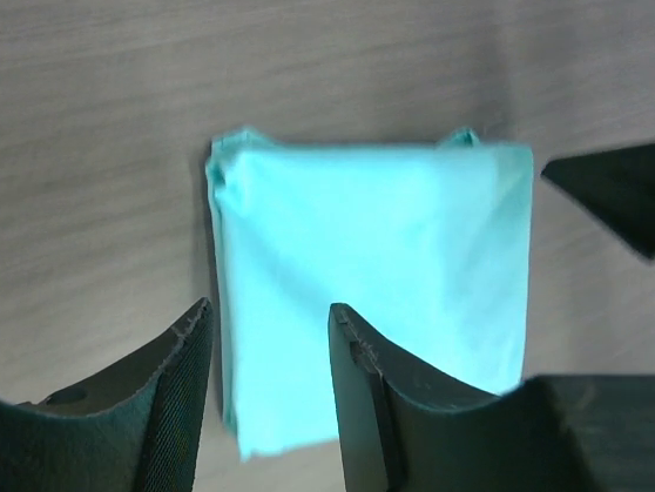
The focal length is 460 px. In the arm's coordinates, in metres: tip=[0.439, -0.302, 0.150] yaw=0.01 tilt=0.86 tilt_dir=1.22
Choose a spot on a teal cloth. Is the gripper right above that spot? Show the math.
Teal cloth: at (409, 233)
Going straight down, the gripper lands at: (189, 265)
Offset right in the picture ≈ 0.132 m
Offset up in the picture ≈ 0.018 m
Picture right, in the arm's axes = (cos(yaw), sin(yaw)) = (cos(0.01), sin(0.01)) = (1.000, 0.010)
Picture up, in the arm's axes = (-sin(yaw), cos(yaw)) = (-0.010, 1.000)
Move = offset right * picture right + offset up * picture up = 0.132 * (1.000, 0.010) + 0.018 * (-0.010, 1.000) = (0.132, 0.019) m
Target = tip + move = (0.439, -0.302) + (0.132, 0.019) = (0.571, -0.283) m
Length of the move = sqrt(0.132^2 + 0.019^2) = 0.133 m
Lined up (within 0.02 m)? 0.133 >= 0.02, so no
